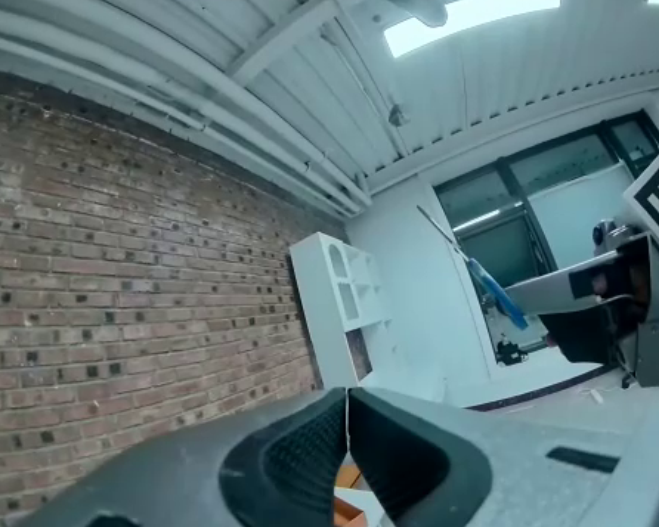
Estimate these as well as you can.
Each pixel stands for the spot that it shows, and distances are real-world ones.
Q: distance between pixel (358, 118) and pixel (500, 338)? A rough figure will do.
About 2.73m
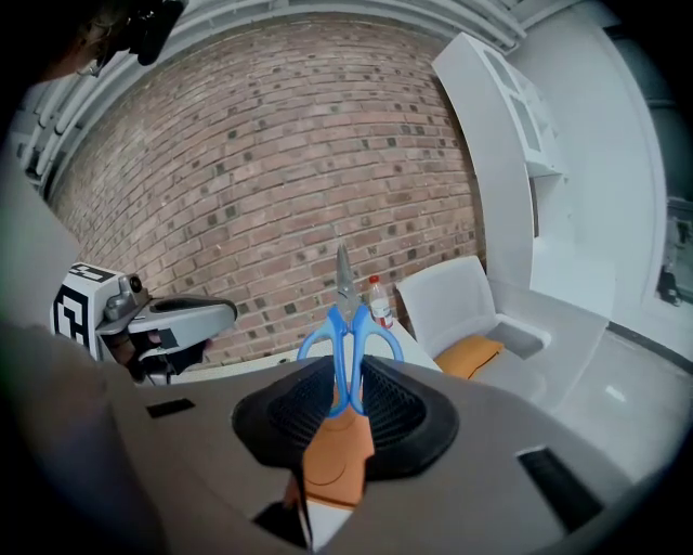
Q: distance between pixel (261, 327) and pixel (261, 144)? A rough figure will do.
About 0.70m
